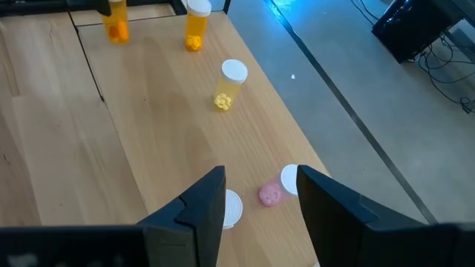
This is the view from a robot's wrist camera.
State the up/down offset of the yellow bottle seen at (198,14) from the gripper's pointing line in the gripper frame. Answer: 8.6 centimeters up.
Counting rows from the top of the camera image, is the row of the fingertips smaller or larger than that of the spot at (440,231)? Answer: Smaller.
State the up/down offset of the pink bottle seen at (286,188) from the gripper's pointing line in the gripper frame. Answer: 5.3 centimeters down.
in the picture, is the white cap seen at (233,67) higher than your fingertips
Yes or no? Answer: Yes.
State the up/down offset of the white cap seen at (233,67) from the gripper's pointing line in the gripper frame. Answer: 3.4 centimeters up.
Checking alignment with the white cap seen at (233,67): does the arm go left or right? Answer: Left.
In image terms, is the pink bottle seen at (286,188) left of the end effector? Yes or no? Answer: No.
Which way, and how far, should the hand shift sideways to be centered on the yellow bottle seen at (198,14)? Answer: 6.0 centimeters to the left.
